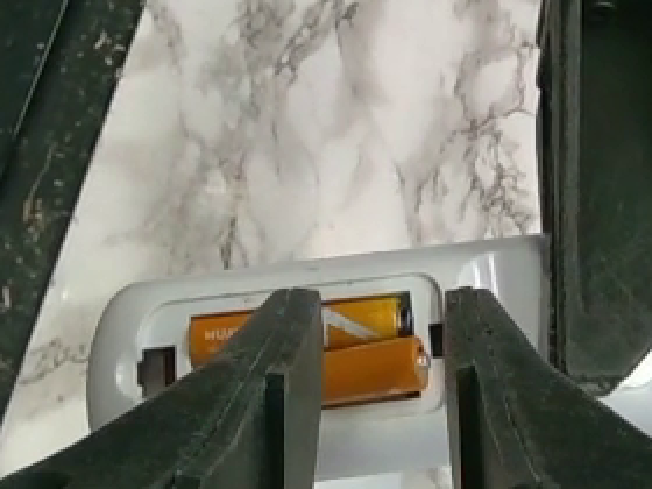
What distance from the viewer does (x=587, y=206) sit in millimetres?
169

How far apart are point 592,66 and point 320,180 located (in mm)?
277

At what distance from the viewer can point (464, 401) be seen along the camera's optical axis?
4.16 inches

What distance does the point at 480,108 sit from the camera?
19.72 inches

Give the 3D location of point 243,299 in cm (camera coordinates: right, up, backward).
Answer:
(-1.6, -1.1, -19.0)

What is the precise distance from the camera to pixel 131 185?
1.351 ft

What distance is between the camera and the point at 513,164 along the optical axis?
1.623ft

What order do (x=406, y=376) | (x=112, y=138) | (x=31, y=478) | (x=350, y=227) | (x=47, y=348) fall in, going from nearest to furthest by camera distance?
(x=31, y=478) < (x=406, y=376) < (x=47, y=348) < (x=112, y=138) < (x=350, y=227)

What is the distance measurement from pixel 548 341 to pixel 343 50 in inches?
12.98

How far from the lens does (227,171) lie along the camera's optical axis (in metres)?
0.431

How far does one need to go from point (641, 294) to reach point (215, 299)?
0.085 m

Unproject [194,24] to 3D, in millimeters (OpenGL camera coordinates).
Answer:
(-64, 108, -452)

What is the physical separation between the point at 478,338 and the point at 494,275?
0.226 ft

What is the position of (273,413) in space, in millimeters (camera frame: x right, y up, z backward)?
(-6, -19, -103)

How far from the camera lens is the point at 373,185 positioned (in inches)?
17.99

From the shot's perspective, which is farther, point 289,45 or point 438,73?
point 438,73

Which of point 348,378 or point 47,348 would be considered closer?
point 348,378

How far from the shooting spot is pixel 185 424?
9.2 centimetres

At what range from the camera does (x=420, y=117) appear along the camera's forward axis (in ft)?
1.584

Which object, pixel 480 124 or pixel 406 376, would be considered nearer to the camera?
pixel 406 376

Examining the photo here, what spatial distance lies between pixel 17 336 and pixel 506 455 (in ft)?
1.088

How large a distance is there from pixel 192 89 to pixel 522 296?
292mm

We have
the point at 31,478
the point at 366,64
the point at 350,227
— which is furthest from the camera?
the point at 366,64
